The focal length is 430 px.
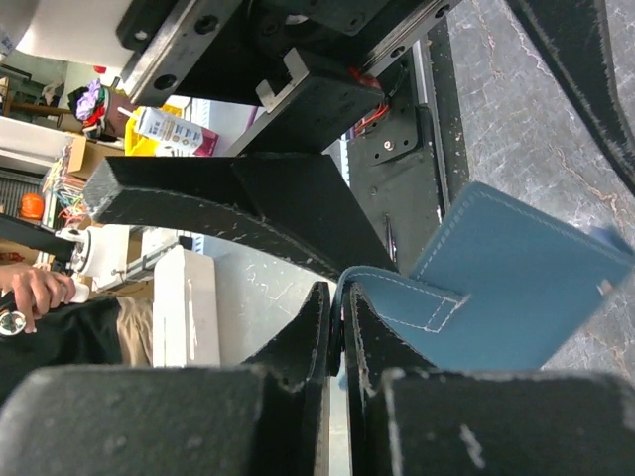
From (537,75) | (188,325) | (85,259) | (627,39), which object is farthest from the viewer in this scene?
(85,259)

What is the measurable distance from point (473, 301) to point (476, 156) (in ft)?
0.911

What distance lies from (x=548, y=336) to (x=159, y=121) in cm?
69.2

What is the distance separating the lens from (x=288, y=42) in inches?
5.36

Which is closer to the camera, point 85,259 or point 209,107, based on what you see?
point 209,107

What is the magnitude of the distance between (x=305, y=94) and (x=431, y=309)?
92mm

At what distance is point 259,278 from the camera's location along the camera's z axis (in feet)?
2.045

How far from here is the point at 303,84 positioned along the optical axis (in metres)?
0.136

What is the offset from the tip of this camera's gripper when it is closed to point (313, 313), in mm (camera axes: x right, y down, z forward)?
(-9, 1, -41)

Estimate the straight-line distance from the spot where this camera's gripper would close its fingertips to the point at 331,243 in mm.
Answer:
19

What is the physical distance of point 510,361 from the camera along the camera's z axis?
0.587 ft

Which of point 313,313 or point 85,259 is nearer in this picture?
point 313,313

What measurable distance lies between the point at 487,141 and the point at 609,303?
177 millimetres

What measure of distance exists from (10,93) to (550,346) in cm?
564.8

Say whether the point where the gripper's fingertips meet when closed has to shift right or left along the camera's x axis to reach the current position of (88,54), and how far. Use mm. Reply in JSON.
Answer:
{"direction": "left", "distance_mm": 66}

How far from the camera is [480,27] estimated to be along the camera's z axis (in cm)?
42.2

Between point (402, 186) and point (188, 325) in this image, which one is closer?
point (402, 186)

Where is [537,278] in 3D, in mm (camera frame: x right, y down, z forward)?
(82, 15, 155)

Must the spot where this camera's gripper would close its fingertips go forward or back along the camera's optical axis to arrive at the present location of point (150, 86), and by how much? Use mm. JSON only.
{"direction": "back", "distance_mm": 34}

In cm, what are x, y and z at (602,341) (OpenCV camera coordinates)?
(20.8, 7.5, 29.7)

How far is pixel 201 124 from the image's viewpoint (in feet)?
2.829

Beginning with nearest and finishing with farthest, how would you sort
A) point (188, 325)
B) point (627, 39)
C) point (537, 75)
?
point (627, 39), point (537, 75), point (188, 325)

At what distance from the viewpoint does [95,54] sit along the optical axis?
0.112m

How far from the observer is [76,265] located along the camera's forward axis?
0.953 m

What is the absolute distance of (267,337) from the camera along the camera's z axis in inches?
23.00

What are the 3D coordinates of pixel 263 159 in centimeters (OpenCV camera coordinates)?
(-2.0, -2.9, 16.0)
